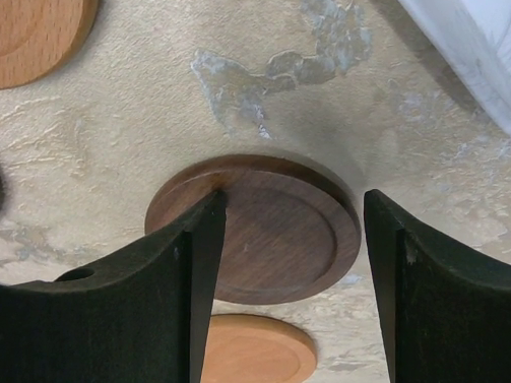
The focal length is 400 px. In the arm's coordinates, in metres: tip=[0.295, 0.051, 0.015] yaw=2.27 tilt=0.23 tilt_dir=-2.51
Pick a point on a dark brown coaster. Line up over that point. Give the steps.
Dark brown coaster: at (260, 231)
Spot straight below the gripper: (294, 196)
Gap right in the image ≈ -0.014 m
Gap up in the image ≈ -0.020 m
Image right, in the arm's axes = (cos(yaw), sin(yaw)) = (cos(2.27), sin(2.27)) = (-0.644, 0.765)
Image up, in the arm's axes = (-sin(yaw), cos(yaw)) = (-0.765, -0.644)
Move = gap right · image right + gap up · image up = -0.014 · (-0.644, 0.765) + (-0.020) · (-0.765, -0.644) = (0.024, 0.002) m
Goal = tip + move = (0.295, 0.051) + (0.024, 0.002) = (0.319, 0.053) m
Length of the move = √(0.024² + 0.002²) = 0.024 m
Already lined up (within 0.02 m)? 0.024 ≥ 0.02, so no
